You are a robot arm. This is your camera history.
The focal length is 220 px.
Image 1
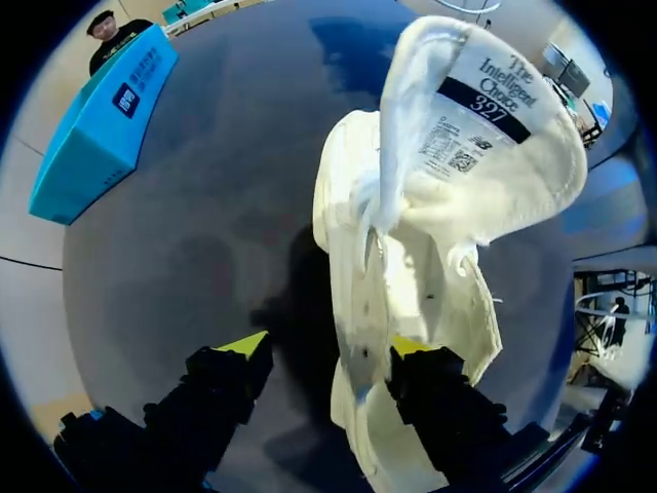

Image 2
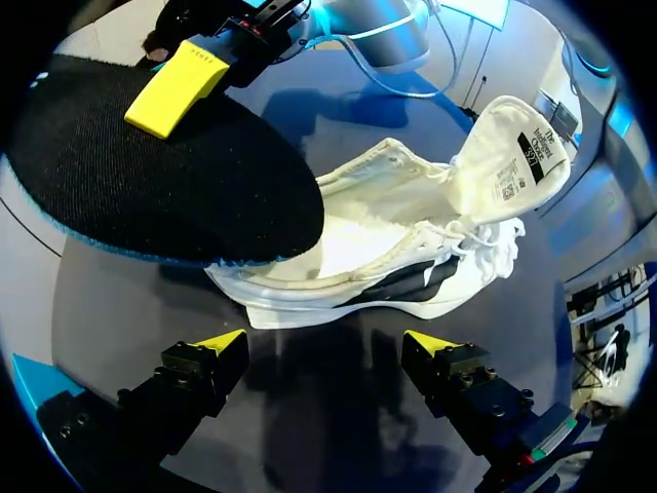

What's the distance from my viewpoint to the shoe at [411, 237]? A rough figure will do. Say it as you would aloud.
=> Nine centimetres
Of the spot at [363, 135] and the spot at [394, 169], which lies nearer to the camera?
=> The spot at [394, 169]
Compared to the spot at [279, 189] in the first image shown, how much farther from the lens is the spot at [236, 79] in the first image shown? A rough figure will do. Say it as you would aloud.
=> Three centimetres
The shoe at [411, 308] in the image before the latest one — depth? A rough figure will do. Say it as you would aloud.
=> Sixteen centimetres
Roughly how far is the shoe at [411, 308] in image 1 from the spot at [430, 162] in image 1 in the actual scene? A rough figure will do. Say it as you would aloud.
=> Twelve centimetres
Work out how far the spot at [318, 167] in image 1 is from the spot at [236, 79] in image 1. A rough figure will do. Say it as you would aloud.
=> Twenty-two centimetres
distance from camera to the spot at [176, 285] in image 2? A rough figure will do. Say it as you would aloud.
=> Nineteen centimetres
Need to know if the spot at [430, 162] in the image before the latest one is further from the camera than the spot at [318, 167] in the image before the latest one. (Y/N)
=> N
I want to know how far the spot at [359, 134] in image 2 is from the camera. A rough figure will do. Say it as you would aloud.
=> Twenty-nine centimetres
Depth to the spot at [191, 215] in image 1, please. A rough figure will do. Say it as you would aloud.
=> Twenty centimetres
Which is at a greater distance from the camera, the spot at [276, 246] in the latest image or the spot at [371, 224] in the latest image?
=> The spot at [371, 224] in the latest image
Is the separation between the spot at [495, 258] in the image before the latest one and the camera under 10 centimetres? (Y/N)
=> N
